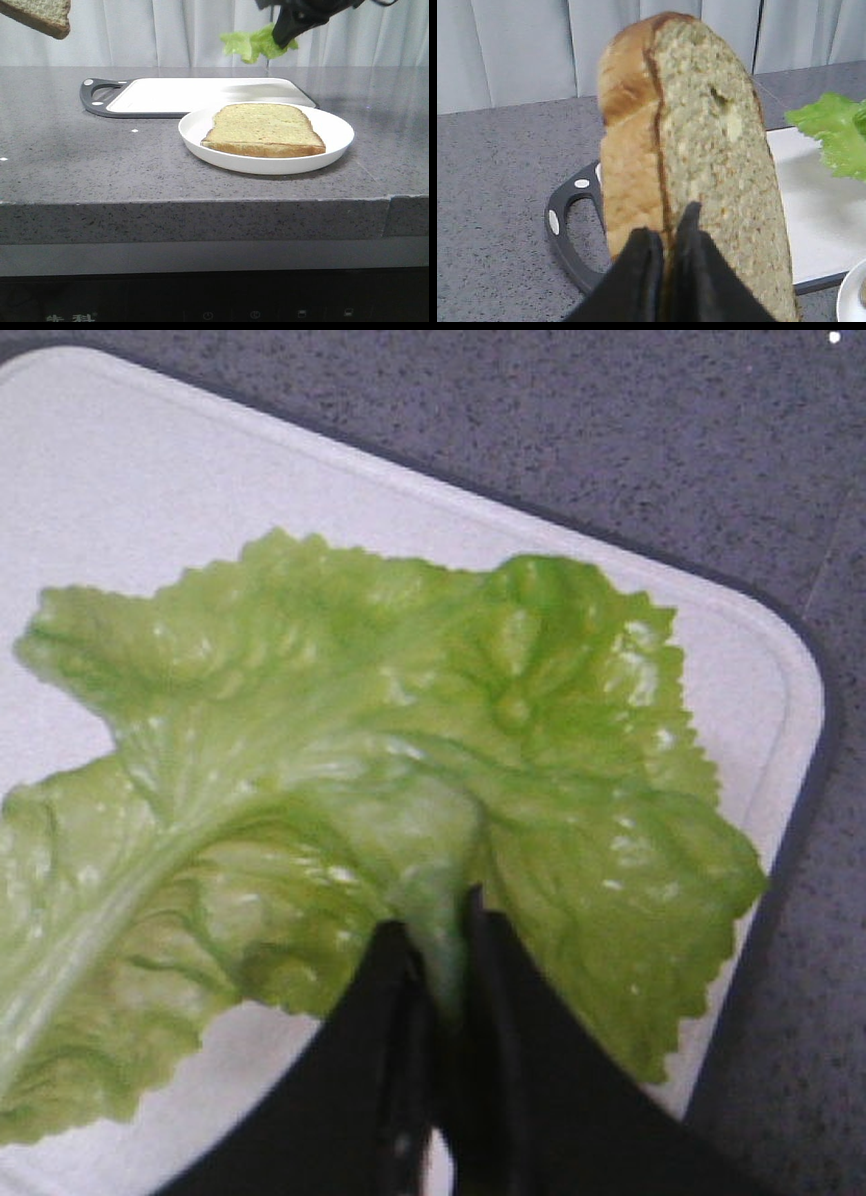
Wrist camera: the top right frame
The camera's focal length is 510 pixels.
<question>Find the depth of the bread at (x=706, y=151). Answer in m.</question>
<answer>0.152 m</answer>
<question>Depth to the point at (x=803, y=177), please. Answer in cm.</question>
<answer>53.6 cm</answer>
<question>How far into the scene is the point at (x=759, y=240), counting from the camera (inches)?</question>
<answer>7.0 in</answer>
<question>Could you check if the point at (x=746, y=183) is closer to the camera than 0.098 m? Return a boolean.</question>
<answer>false</answer>
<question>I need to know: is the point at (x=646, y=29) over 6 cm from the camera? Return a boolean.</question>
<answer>true</answer>
